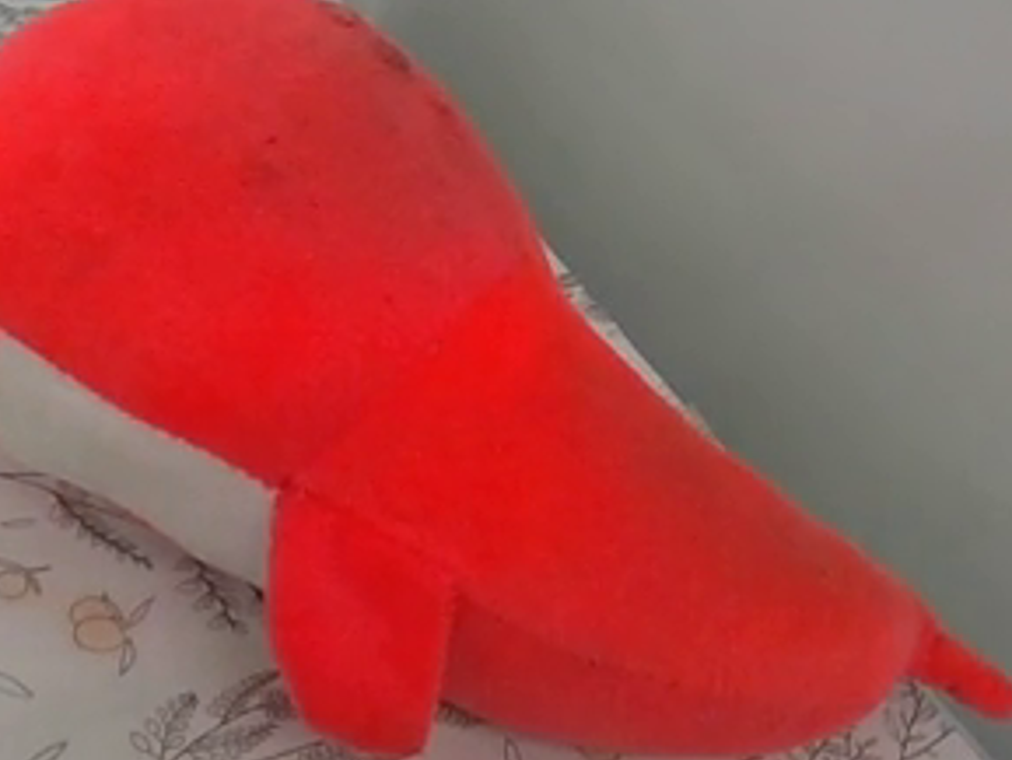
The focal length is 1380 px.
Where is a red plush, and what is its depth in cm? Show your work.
Location: (232, 274)
Endpoints: (1, 43), (682, 754)
Span in the image = √((682 - 1)² + (754 - 43)²) = 985 px
Physical span ≈ 17.3 cm
Depth = focal length × physical span / span in the image = 1380 × 17.3 / 985 = 24.2 cm
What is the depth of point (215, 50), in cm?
23.3
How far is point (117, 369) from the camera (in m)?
0.222
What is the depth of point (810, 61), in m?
0.415
